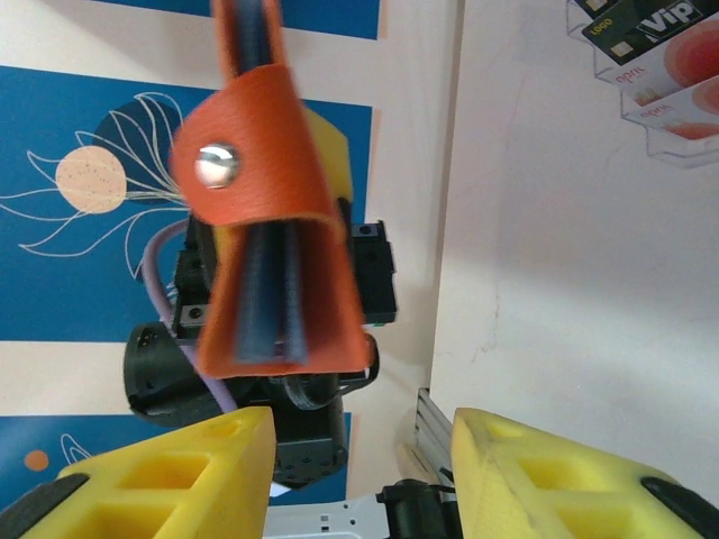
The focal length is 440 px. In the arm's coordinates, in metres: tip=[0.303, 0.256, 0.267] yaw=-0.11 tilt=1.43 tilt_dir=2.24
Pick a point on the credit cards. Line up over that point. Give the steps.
Credit cards: at (656, 51)
Spot straight below the gripper: right of the image
Gap right in the image ≈ -0.063 m
Gap up in the image ≈ 0.200 m
Image right, in the arm's axes = (cos(yaw), sin(yaw)) = (cos(-0.11), sin(-0.11)) = (0.994, -0.110)
Image up, in the arm's axes = (-sin(yaw), cos(yaw)) = (0.110, 0.994)
Move = gap right · image right + gap up · image up = -0.063 · (0.994, -0.110) + 0.200 · (0.110, 0.994) = (-0.041, 0.206) m
New position = tip + move = (0.303, 0.256) + (-0.041, 0.206) = (0.262, 0.462) m
Distance to move = √((-0.041)² + 0.206²) = 0.210 m
Lined up before the move (within 0.02 m)? 0.210 ≥ 0.02, so no
